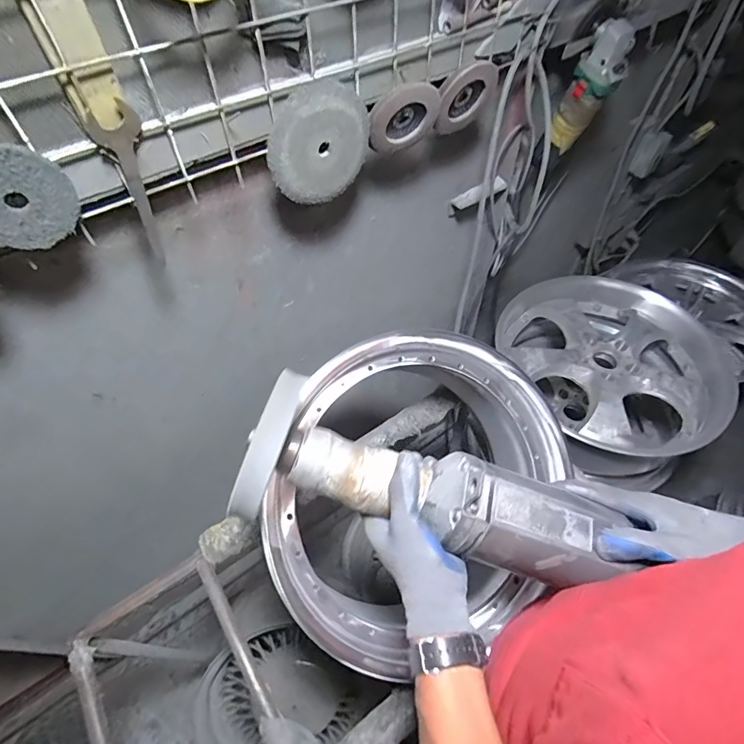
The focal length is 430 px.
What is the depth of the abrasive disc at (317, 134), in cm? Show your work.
Endpoints: (317, 80), (317, 204)
Physical size ≈ 14.8 cm
Apparent size = 204 - 80 = 124 px
Distance from the camera = focal length × physical size / apparent size = 430 × 14.8 / 124 = 51.3 cm
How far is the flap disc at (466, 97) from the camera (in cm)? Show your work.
Endpoints: (486, 60), (438, 133)
Physical size ≈ 11.9 cm
Apparent size = √((486 - 438)² + (133 - 60)²) = 87 px
Distance from the camera = focal length × physical size / apparent size = 430 × 11.9 / 87 = 58.8 cm
